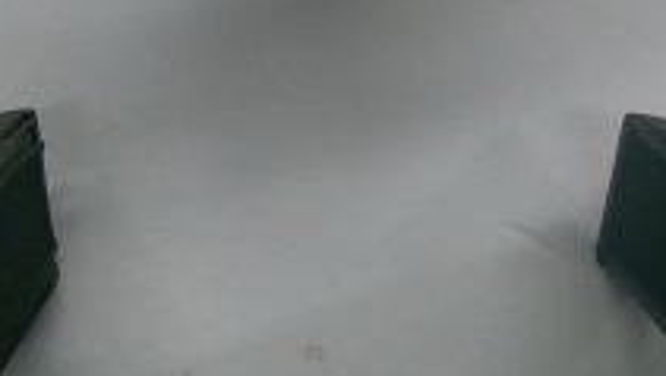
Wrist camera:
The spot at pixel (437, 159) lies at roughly 11.1 centimeters from the camera.
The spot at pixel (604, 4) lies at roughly 12.5 centimeters from the camera.
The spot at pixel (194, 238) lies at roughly 10.3 centimeters from the camera.
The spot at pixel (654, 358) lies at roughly 10.2 centimeters from the camera.
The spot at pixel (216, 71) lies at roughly 11.4 centimeters from the camera.
